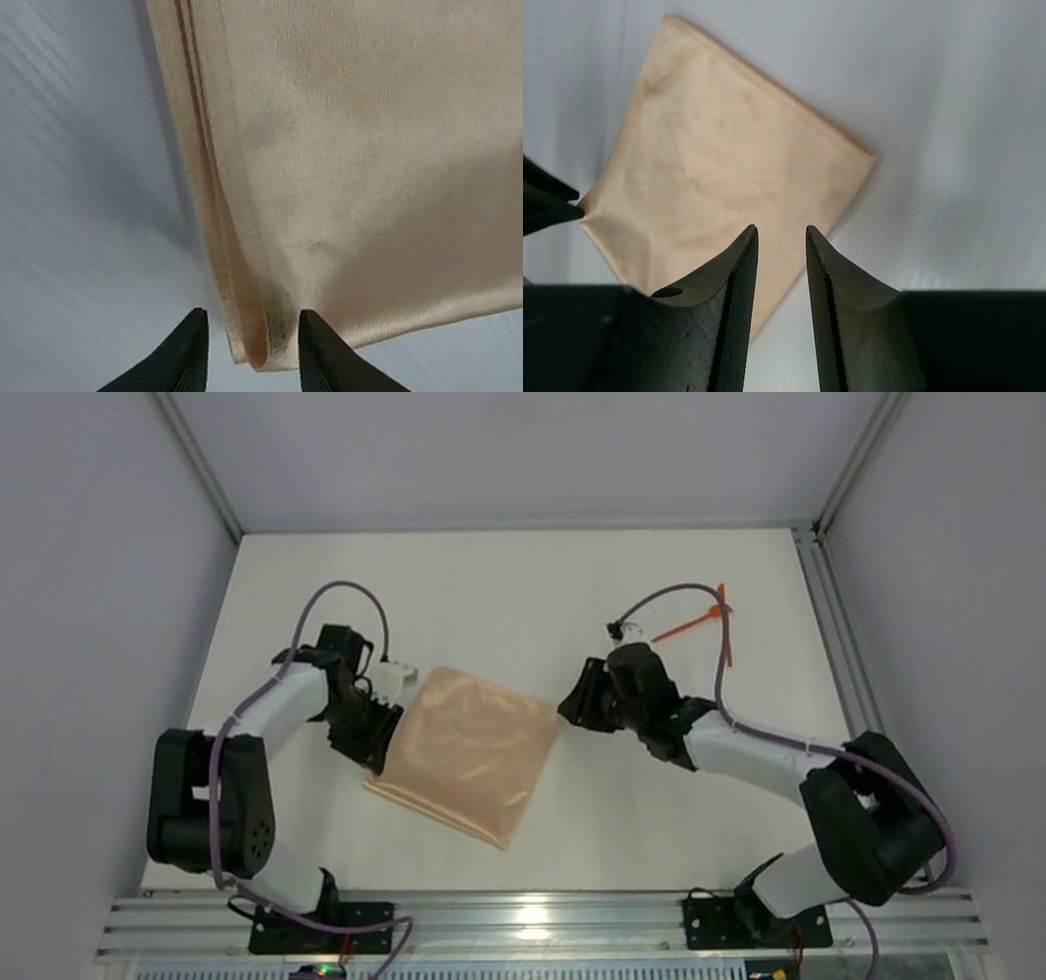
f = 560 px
Where does the napkin @ (449, 92) sit laterally compared with the fingertips?
a) right: 0.05 m
b) left: 0.05 m
a
Quick check: fingertips to the napkin @ (449, 92), along the approach axis, how far?
a) 0.08 m
b) 0.04 m
c) 0.14 m
d) 0.02 m
b
